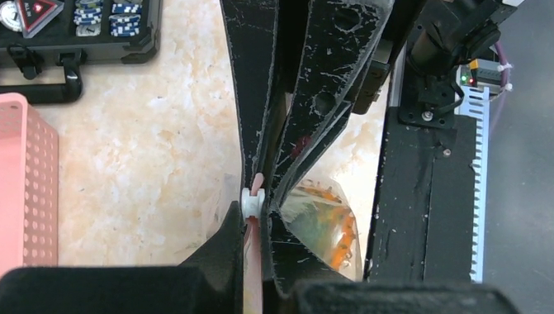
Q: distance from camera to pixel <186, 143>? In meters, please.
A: It's about 0.461 m away.
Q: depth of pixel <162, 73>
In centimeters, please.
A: Somewhere near 49.1 cm.
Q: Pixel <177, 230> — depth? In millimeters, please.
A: 426 mm from the camera.
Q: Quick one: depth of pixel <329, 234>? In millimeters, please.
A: 321 mm.
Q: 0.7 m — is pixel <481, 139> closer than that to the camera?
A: Yep
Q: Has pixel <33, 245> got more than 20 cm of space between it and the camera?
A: Yep
